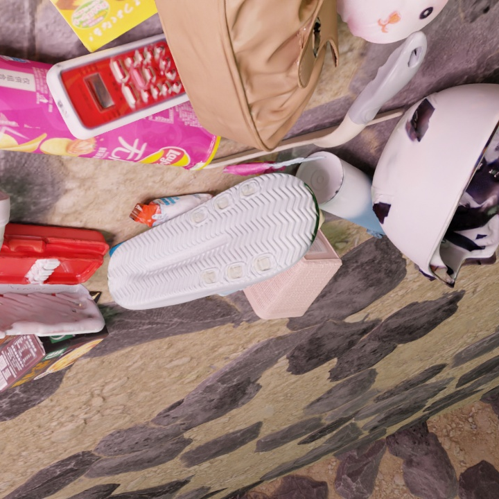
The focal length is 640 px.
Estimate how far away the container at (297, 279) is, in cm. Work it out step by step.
Edge pixels: (256, 315), (336, 252)
True span parallel to the image plane ~ 13.8 cm
Span in pixels = sqrt((336 - 256)**2 + (315 - 252)**2) = 102 px
Depth = focal length * true span / span in pixels = 640 * 13.8 / 102 = 86.6 cm
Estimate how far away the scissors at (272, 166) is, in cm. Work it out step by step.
Edge pixels: (223, 169), (321, 158)
True span parallel to the image plane ~ 10.1 cm
Span in pixels = sqrt((321 - 223)**2 + (169 - 158)**2) = 99 px
Depth = focal length * true span / span in pixels = 640 * 10.1 / 99 = 65.3 cm
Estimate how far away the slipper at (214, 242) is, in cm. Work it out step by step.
Edge pixels: (113, 299), (315, 199)
True span parallel to the image plane ~ 24.1 cm
Span in pixels = sqrt((315 - 113)**2 + (299 - 199)**2) = 225 px
Depth = focal length * true span / span in pixels = 640 * 24.1 / 225 = 68.6 cm
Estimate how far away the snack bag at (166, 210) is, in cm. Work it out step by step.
Edge pixels: (130, 218), (212, 195)
True span parallel to the image plane ~ 9.3 cm
Span in pixels = sqrt((212 - 130)**2 + (218 - 195)**2) = 85 px
Depth = focal length * true span / span in pixels = 640 * 9.3 / 85 = 70.0 cm
